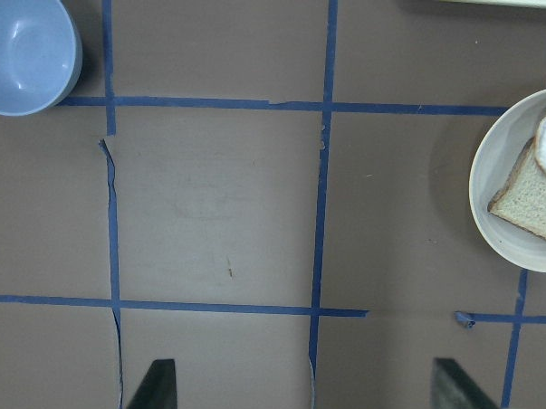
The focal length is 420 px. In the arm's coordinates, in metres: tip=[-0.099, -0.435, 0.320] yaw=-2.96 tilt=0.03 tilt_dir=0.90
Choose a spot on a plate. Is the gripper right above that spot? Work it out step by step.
Plate: pixel (507, 136)
Where the gripper would land: (286, 230)
Error right in the picture ≈ 0.244 m
Error up in the picture ≈ 0.102 m
Picture right, in the arm's axes = (cos(yaw), sin(yaw)) = (cos(-2.96), sin(-2.96)) = (-0.984, -0.181)
Picture up, in the arm's axes = (-sin(yaw), cos(yaw)) = (0.181, -0.984)
Move = error right × picture right + error up × picture up = 0.244 × (-0.984, -0.181) + 0.102 × (0.181, -0.984) = (-0.222, -0.145) m
Goal = tip + move = (-0.099, -0.435) + (-0.222, -0.145) = (-0.321, -0.580) m
Length of the move = √((-0.222)² + (-0.145)²) = 0.265 m
Lined up (within 0.02 m)? 0.265 ≥ 0.02, so no
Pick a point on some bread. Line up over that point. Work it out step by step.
Bread: pixel (523, 203)
Where the gripper would land: (286, 230)
Error right in the picture ≈ 0.257 m
Error up in the picture ≈ 0.029 m
Picture right, in the arm's axes = (cos(yaw), sin(yaw)) = (cos(-2.96), sin(-2.96)) = (-0.984, -0.181)
Picture up, in the arm's axes = (-sin(yaw), cos(yaw)) = (0.181, -0.984)
Move = error right × picture right + error up × picture up = 0.257 × (-0.984, -0.181) + 0.029 × (0.181, -0.984) = (-0.248, -0.075) m
Goal = tip + move = (-0.099, -0.435) + (-0.248, -0.075) = (-0.347, -0.510) m
Length of the move = √((-0.248)² + (-0.075)²) = 0.259 m
Lined up to begin with (within 0.02 m)? 0.259 ≥ 0.02, so no
